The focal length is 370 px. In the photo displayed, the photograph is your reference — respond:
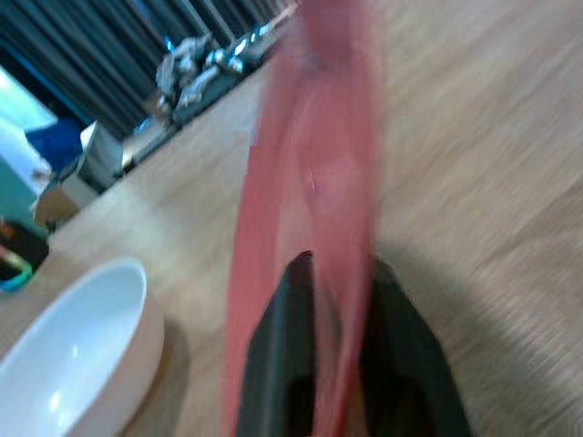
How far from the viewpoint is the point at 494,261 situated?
0.149 metres

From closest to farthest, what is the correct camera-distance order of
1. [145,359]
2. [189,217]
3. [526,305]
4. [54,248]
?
[526,305], [145,359], [189,217], [54,248]

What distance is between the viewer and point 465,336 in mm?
135

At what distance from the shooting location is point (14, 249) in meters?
0.511

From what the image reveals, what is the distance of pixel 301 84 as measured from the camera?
0.553 ft

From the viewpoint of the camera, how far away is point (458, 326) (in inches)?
5.49

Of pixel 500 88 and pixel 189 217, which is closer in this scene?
pixel 500 88

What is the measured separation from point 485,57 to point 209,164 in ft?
0.969

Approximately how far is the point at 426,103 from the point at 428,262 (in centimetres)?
14.2

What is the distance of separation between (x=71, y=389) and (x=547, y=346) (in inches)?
10.87

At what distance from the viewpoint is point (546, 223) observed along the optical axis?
14.8cm

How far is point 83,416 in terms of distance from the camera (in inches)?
7.18

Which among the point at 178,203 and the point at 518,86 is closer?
the point at 518,86

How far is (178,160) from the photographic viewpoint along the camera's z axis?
50.8 centimetres

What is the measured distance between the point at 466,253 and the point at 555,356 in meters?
0.052

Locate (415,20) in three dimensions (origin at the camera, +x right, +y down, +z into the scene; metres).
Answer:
(0.133, -0.206, 0.389)

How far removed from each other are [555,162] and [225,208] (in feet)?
0.783

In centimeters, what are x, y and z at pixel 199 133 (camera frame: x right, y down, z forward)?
(-13.6, -12.0, 54.5)

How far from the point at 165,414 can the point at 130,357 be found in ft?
0.116

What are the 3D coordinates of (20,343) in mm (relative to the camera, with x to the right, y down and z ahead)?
(-195, 94, 265)

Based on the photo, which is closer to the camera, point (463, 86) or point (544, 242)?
point (544, 242)

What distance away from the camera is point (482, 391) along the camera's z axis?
120 millimetres

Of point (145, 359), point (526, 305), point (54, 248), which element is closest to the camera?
point (526, 305)
